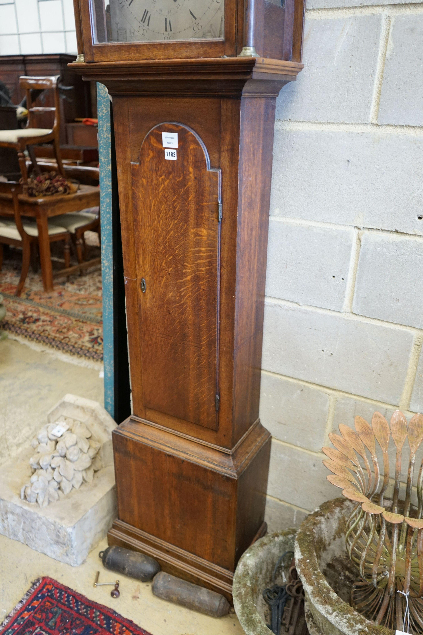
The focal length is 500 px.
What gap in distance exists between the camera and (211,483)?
142 cm

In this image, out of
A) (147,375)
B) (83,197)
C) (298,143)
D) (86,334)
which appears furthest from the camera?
(83,197)

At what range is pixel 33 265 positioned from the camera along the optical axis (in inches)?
174

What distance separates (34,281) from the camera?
4062 mm

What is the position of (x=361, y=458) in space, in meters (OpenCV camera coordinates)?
(0.43, 0.40, 1.43)

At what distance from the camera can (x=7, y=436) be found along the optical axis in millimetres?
2242

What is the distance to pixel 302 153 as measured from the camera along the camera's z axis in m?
1.25

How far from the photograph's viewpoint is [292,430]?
1534 mm

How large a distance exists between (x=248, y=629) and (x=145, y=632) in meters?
0.39

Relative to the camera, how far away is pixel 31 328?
3260 mm

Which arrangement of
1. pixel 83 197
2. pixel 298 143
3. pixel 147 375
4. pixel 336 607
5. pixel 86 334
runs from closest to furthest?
pixel 336 607 → pixel 298 143 → pixel 147 375 → pixel 86 334 → pixel 83 197

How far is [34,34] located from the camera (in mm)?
6129

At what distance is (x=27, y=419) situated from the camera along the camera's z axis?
7.73 ft

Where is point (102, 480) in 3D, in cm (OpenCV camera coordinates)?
(-39, 58, 180)

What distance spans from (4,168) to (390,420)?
3.75m

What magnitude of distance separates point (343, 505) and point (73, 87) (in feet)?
17.4

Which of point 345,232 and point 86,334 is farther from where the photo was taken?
point 86,334

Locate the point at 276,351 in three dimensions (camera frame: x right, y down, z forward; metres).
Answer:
(0.19, 0.10, 1.47)

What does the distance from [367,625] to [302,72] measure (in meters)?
1.22

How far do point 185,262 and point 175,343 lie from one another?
0.79 ft

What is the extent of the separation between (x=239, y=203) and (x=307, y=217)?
0.78 feet

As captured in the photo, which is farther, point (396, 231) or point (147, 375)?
point (147, 375)

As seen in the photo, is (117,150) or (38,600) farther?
(38,600)
